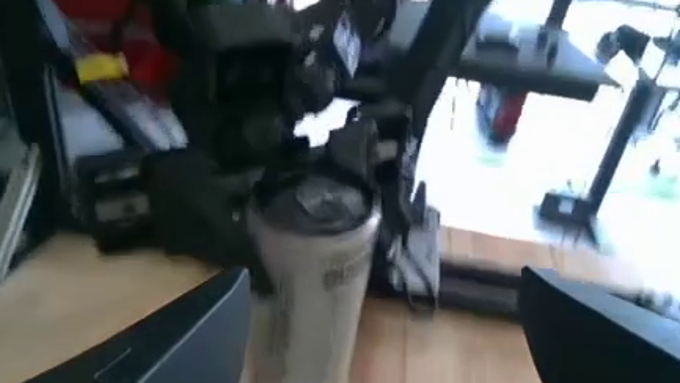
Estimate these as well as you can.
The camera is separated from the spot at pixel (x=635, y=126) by 235.4 cm.
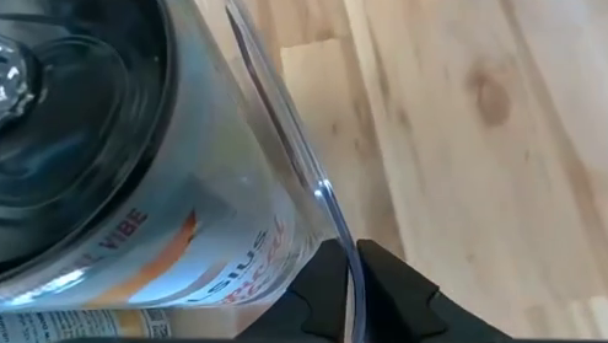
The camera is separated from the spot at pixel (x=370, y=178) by 19.6 cm.
